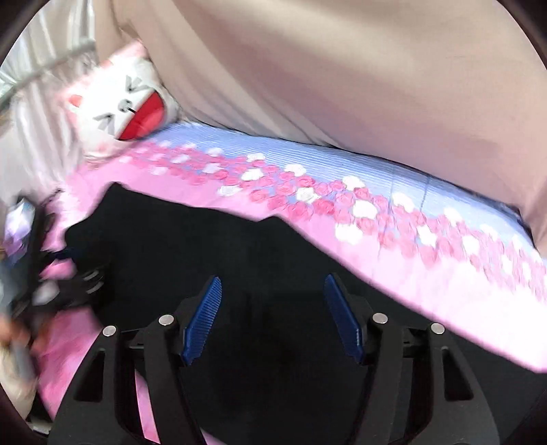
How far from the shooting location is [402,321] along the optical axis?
149 mm

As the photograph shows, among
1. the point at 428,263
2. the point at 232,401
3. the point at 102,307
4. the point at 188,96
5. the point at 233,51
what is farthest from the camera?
the point at 188,96

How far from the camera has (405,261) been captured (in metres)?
0.214

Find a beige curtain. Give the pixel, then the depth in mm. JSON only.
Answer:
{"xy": [342, 68], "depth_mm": 215}

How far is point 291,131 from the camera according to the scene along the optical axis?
1.348 feet

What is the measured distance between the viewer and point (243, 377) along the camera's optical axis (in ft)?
0.437

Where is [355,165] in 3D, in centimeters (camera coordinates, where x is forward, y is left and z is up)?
(36.1, -15.7, 10.6)

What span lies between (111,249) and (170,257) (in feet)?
0.360

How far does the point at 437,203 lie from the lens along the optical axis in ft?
0.897

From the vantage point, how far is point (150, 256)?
8.68 inches

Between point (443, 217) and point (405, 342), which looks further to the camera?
point (443, 217)

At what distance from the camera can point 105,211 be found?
28.5 cm

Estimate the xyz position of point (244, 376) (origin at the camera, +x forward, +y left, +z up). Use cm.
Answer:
(13.4, 2.1, -12.2)

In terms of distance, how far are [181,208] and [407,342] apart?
0.918 feet

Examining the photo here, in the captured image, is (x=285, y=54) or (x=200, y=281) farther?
(x=285, y=54)

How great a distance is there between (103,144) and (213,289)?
0.684 metres

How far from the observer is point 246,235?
0.732 feet

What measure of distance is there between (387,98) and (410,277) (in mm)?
232
